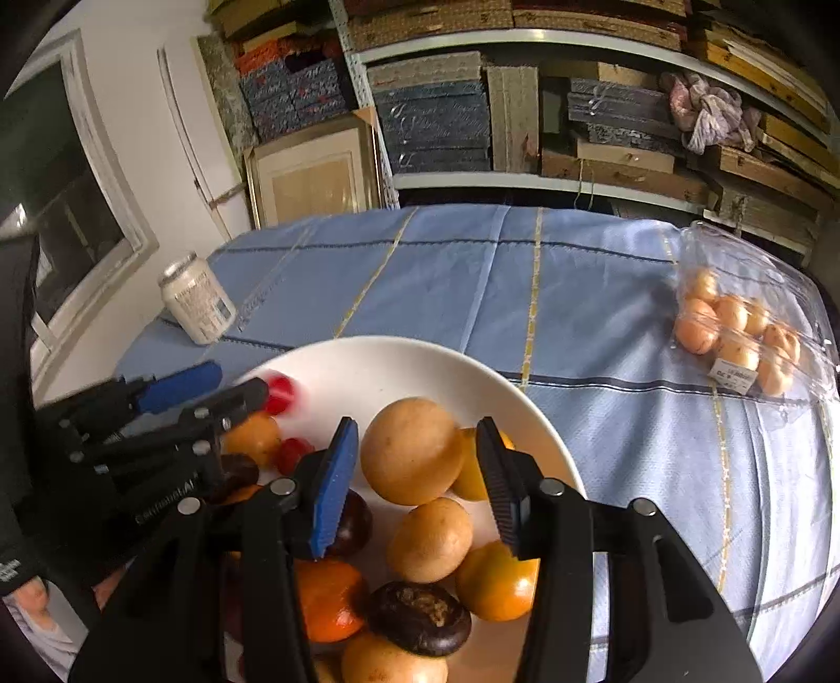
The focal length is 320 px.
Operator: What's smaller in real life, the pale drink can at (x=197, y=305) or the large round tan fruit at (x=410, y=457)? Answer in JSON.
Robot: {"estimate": "large round tan fruit"}
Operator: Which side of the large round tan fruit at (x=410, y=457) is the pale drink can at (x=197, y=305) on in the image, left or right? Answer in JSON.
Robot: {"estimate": "left"}
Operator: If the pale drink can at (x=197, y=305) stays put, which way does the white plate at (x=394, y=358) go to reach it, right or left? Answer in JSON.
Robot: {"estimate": "left"}
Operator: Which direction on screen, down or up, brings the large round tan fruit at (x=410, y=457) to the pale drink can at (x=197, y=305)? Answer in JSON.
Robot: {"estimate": "up"}
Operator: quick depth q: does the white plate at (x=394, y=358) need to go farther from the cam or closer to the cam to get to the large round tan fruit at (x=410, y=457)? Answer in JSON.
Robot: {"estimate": "closer"}
